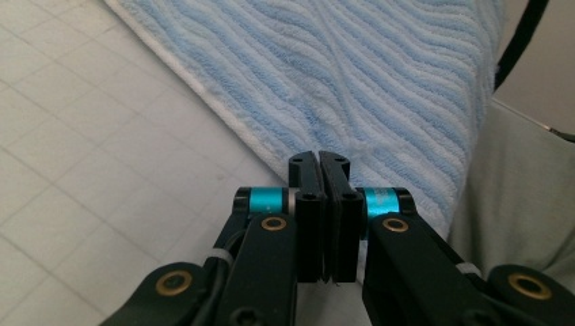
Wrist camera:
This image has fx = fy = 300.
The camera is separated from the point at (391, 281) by 2.4 in.
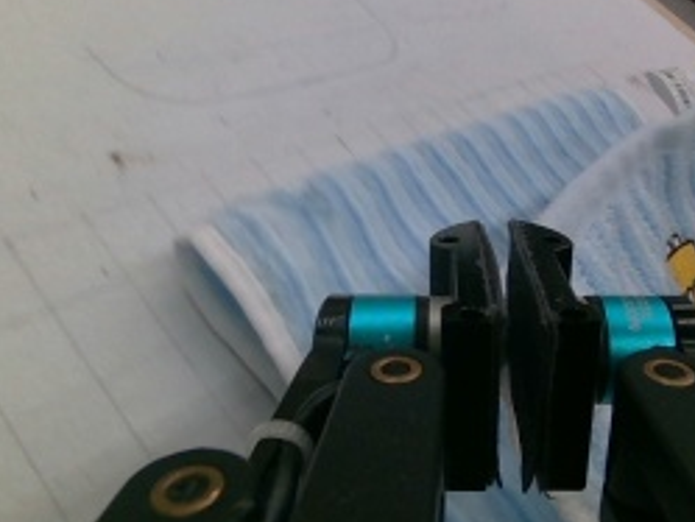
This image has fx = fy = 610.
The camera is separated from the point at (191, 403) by 6.3 in.
